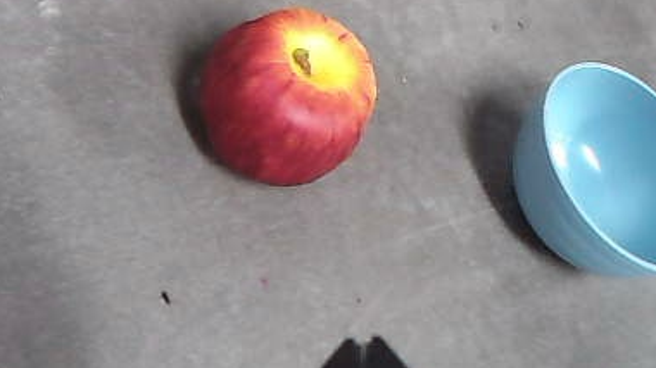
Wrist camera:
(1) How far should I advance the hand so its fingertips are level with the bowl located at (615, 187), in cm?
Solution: Approximately 33.4 cm.
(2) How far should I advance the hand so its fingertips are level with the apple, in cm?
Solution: Approximately 20.0 cm.
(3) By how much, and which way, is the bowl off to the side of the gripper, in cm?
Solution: 14.9 cm to the right.
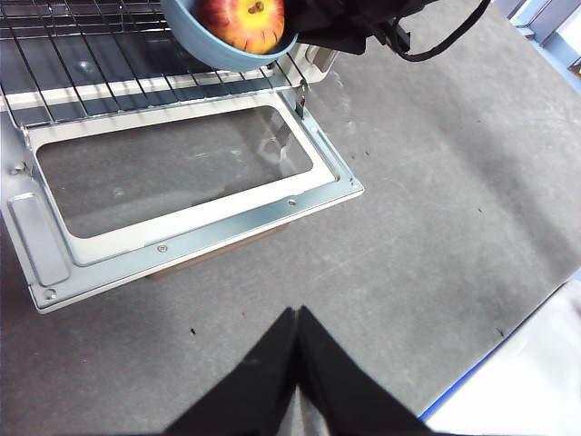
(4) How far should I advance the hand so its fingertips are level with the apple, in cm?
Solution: Approximately 25.2 cm.
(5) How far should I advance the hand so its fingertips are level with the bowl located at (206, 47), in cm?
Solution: Approximately 24.1 cm.
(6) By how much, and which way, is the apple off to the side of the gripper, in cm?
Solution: 3.9 cm to the left.
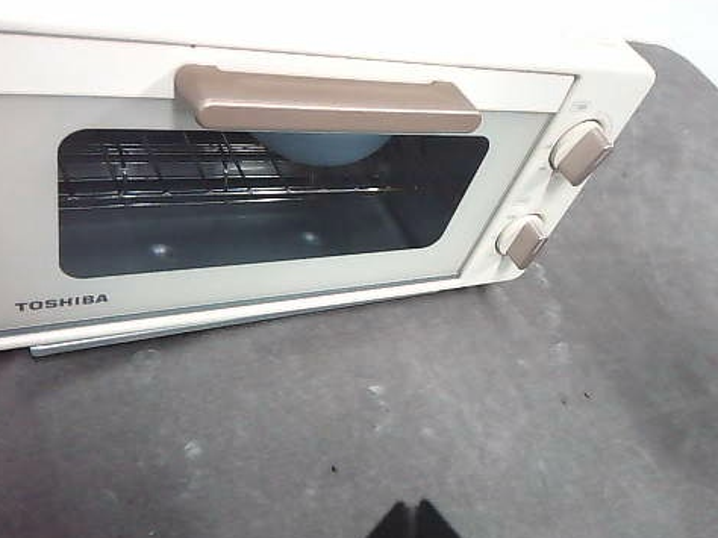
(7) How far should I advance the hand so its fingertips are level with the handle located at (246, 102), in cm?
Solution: Approximately 17.7 cm.
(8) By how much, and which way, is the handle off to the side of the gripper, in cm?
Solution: 6.6 cm to the left.
